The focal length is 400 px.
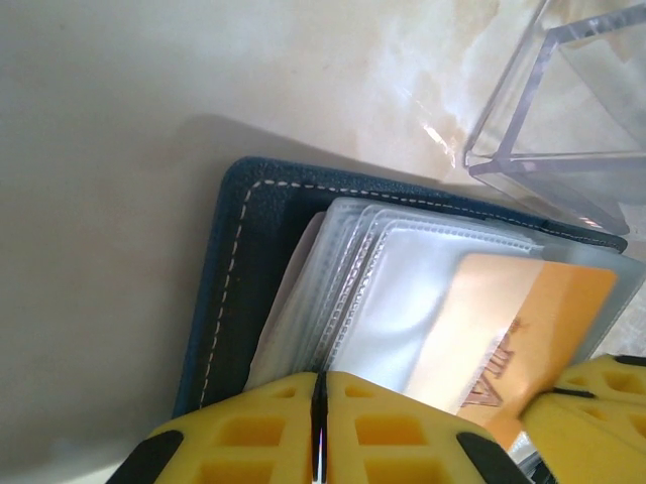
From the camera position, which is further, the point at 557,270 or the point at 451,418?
the point at 557,270

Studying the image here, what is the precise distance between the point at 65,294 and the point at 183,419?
0.092 feet

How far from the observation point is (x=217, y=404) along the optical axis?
0.239 feet

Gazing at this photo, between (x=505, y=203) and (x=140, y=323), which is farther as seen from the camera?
(x=505, y=203)

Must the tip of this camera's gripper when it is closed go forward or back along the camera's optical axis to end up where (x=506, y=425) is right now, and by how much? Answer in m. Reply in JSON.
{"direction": "forward", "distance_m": 0.038}

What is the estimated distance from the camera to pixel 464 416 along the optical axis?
0.123 m

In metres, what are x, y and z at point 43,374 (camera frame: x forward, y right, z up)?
(0.064, -0.045, -0.021)

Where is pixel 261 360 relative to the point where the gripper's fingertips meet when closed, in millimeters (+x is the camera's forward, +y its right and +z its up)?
(-12, -12, 11)

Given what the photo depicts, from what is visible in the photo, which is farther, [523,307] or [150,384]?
[523,307]

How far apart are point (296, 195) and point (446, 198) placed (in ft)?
0.135

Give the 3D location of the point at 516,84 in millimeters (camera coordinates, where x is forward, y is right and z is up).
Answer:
(93, 47, 38)

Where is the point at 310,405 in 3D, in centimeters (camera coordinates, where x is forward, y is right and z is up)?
(7.3, -0.1, -2.9)

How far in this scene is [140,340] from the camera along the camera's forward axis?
0.233 feet

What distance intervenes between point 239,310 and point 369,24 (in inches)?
2.18

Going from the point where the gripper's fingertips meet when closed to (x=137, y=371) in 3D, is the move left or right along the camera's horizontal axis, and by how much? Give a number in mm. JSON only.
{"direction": "left", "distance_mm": 34}

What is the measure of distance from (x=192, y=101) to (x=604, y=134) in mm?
131

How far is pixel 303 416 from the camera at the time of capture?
0.225 ft

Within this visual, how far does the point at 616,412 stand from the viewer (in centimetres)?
11.6

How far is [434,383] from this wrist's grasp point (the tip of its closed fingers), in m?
0.038

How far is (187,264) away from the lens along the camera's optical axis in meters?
0.069

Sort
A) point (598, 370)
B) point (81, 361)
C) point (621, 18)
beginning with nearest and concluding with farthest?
point (81, 361) < point (621, 18) < point (598, 370)

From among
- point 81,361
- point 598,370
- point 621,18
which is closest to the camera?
point 81,361

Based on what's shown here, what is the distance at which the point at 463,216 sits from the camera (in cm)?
10.1

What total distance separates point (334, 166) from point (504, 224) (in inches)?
2.40

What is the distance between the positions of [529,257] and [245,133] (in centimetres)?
8.5

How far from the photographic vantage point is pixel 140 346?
0.072 metres

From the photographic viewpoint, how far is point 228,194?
6.5cm
